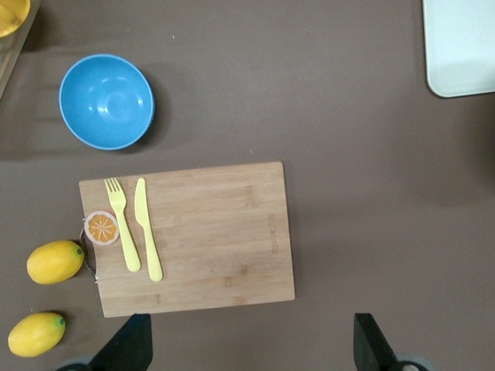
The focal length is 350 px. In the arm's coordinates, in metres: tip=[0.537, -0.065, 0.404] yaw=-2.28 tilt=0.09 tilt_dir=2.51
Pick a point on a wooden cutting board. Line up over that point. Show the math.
Wooden cutting board: pixel (220, 218)
Where the gripper would land: (267, 185)
Gap right in the picture ≈ -0.077 m
Gap up in the picture ≈ -0.053 m
Picture right, in the arm's axes = (cos(yaw), sin(yaw)) = (cos(-2.28), sin(-2.28)) = (-0.651, -0.759)
Picture up, in the arm's axes = (-sin(yaw), cos(yaw)) = (0.759, -0.651)
Move = gap right * picture right + gap up * picture up = -0.077 * (-0.651, -0.759) + (-0.053) * (0.759, -0.651) = (0.010, 0.093) m
Goal = tip + move = (0.537, -0.065) + (0.010, 0.093) = (0.547, 0.028) m
Length of the move = sqrt(0.010^2 + 0.093^2) = 0.094 m
Lined up before moving (within 0.02 m)? 0.094 >= 0.02, so no
